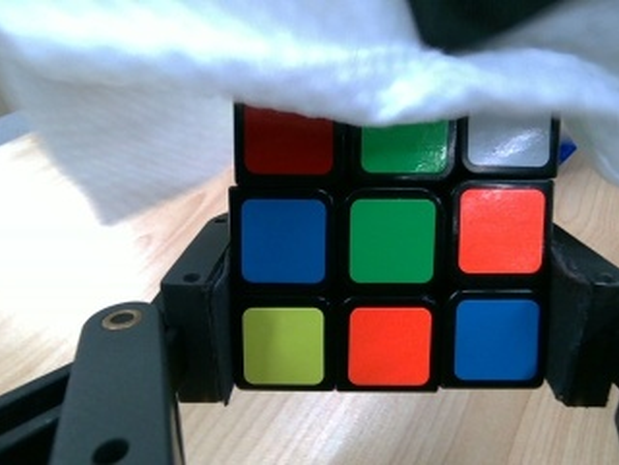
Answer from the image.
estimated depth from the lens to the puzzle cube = 0.08 m
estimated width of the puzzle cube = 0.06 m
